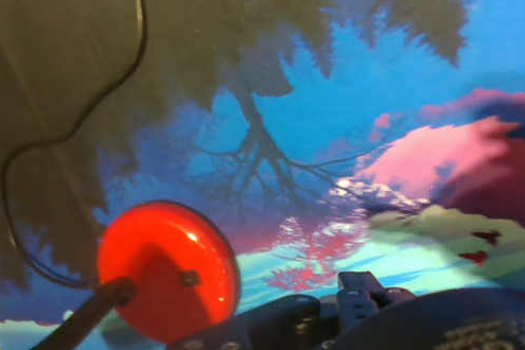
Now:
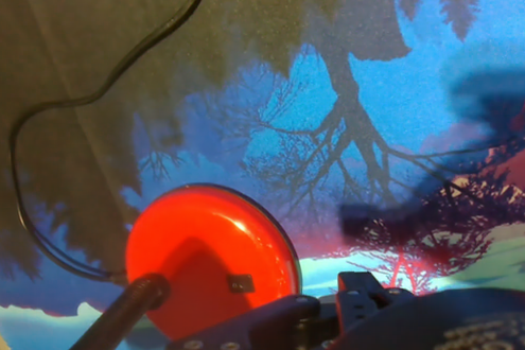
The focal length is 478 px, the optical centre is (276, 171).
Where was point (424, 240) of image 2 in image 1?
[325, 231]
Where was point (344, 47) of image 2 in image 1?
[248, 88]
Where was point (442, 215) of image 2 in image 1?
[335, 211]
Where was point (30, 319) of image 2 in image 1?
[24, 331]
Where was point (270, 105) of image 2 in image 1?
[201, 134]
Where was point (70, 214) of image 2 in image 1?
[52, 234]
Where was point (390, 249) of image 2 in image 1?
[303, 241]
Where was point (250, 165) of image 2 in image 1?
[191, 183]
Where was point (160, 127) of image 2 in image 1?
[119, 157]
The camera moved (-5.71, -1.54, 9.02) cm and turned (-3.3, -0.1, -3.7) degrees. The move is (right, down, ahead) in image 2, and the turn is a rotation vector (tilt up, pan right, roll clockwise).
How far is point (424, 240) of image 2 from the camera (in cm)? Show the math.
Same point in image 1: (325, 231)
Lens distortion: small
With the camera's turn undone = (325, 231) rotated by (3.3, 0.1, 3.7) degrees = (322, 206)
Shift in x = 322 - 424 = -102 px
Pixels from centre = 322 - 276 = 46 px
Depth = (focal length * move right - pixels from centre * move ahead) / shift = (478 * (-5.71) - 46 * 9.02) / (-102) = (-2729.38 - 414.92) / (-102) = -3144.3 / (-102) = 30.8 cm
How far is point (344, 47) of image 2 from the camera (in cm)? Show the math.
Same point in image 1: (248, 88)
Lens distortion: small
With the camera's turn undone = (248, 88) rotated by (3.3, 0.1, 3.7) degrees = (255, 58)
Shift in x = 255 - 344 = -89 px
Pixels from centre = 255 - 276 = -21 px
Depth = (focal length * move right - pixels from centre * move ahead) / shift = (478 * (-5.71) - (-21) * 9.02) / (-89) = (-2729.38 - (-189.42)) / (-89) = -2539.96 / (-89) = 28.5 cm
